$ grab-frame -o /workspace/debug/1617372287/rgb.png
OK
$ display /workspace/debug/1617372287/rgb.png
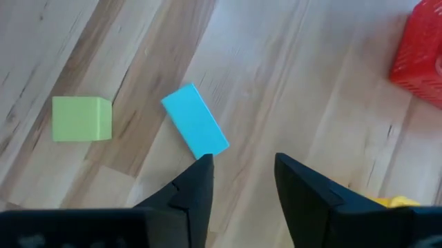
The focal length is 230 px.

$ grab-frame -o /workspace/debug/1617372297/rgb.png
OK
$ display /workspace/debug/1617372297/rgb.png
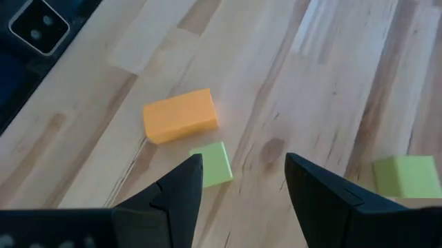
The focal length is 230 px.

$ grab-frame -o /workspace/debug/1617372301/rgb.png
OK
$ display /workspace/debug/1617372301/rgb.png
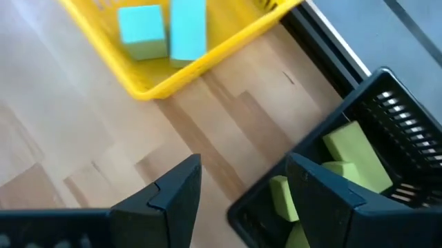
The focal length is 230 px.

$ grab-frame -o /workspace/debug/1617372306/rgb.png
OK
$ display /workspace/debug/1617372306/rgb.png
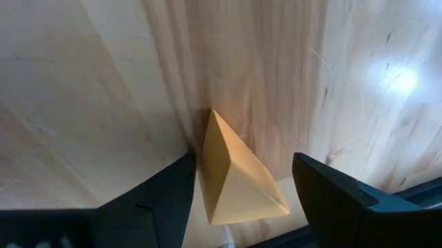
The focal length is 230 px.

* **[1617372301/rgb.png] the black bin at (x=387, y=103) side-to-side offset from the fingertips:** right by 0.116 m
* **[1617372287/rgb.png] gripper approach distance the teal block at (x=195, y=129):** 0.072 m
